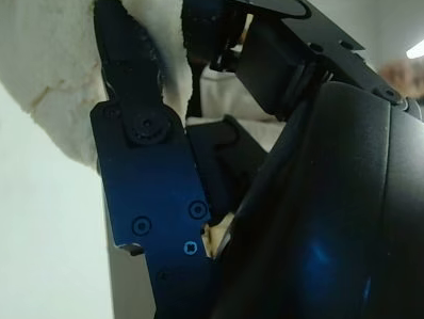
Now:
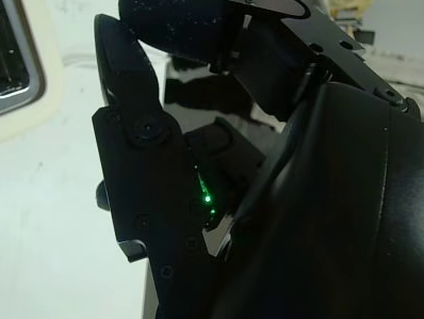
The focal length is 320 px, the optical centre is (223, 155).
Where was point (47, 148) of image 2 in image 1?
out of view
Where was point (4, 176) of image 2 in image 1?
out of view
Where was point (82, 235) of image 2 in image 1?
[38, 248]
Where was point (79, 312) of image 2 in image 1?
out of view
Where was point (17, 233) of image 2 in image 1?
out of view
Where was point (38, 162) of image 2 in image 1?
out of view
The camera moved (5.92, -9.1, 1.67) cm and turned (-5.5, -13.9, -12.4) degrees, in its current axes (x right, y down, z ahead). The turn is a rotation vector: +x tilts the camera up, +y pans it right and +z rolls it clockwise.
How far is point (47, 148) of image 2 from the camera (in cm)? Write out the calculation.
In image 1: out of view, so can't triangulate
Estimated depth ≈ 44.5 cm
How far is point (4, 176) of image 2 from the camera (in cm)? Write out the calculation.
In image 1: out of view, so can't triangulate
Estimated depth ≈ 39.9 cm
